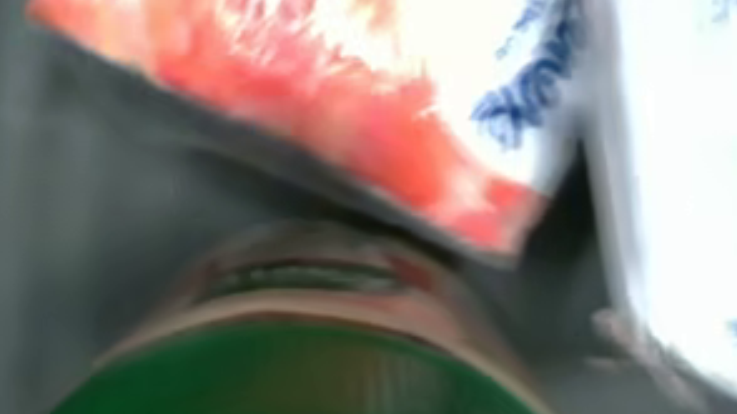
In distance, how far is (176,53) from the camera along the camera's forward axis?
10.3 cm

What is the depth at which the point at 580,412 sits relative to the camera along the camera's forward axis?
14.2 centimetres

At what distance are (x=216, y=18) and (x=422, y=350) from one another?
0.05 m

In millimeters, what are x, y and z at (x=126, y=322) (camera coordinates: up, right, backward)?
(-20, -43, -139)

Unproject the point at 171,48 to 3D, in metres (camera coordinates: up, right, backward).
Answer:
(0.020, -0.025, -0.103)

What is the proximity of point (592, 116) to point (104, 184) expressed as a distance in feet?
0.26

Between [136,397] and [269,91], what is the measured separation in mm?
51

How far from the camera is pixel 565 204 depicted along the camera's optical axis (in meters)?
0.14

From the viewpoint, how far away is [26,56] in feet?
0.44

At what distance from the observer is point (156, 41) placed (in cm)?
10.3

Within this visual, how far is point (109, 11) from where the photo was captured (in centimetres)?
10.2

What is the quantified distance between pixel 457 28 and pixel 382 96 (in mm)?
12

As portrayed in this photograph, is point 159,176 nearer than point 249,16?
No

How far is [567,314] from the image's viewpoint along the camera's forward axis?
140mm

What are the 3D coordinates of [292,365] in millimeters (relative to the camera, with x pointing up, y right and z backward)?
(-13, -6, -66)

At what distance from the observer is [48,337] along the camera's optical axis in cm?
13.9

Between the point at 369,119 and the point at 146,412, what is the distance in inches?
2.20

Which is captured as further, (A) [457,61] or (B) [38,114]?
(B) [38,114]

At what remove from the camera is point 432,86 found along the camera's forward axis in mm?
105

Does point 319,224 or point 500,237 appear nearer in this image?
point 500,237

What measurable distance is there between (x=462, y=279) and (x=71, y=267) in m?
0.07
